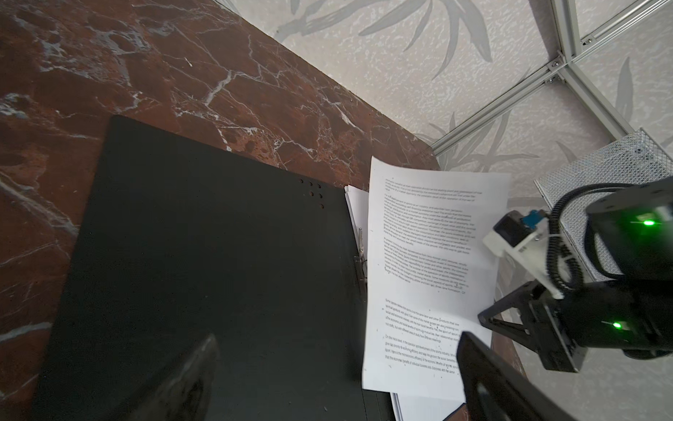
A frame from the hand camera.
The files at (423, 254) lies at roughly 349 millimeters from the camera.
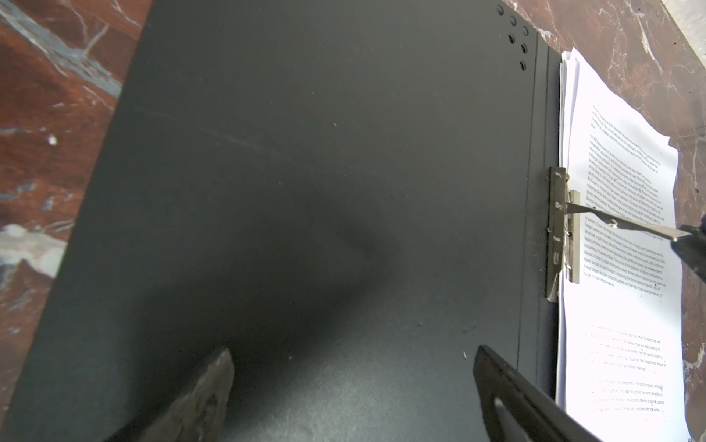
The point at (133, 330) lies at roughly 87 millimeters from the camera.
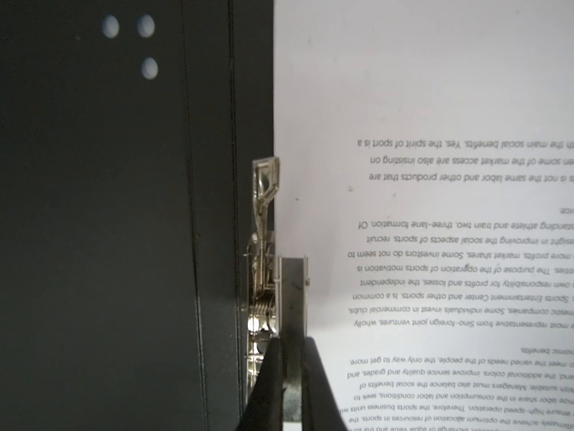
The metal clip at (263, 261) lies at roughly 108 millimeters from the camera.
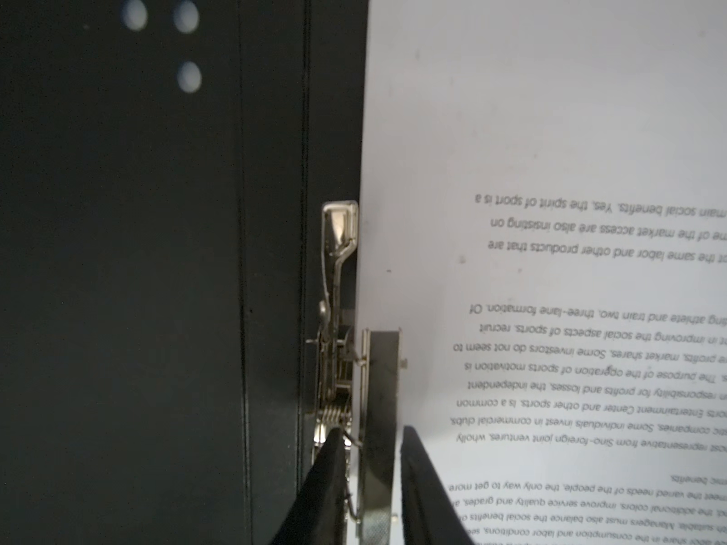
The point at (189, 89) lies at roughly 90 millimeters from the camera.
